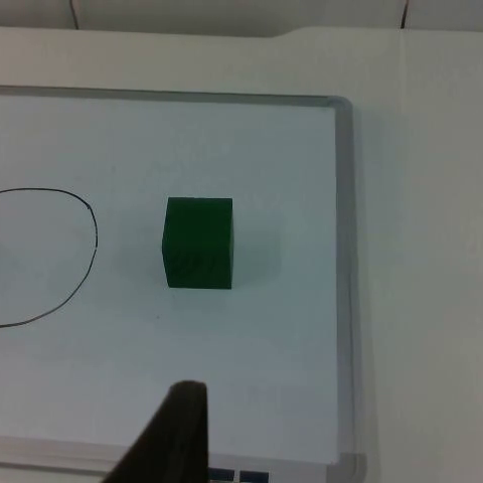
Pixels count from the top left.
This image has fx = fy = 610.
Would a small pan to the right move the circle closer to the edge of the picture?
Answer: yes
If air were blown at the circle from the photo's middle outward, which way would the circle be pushed, right or left?
Answer: left
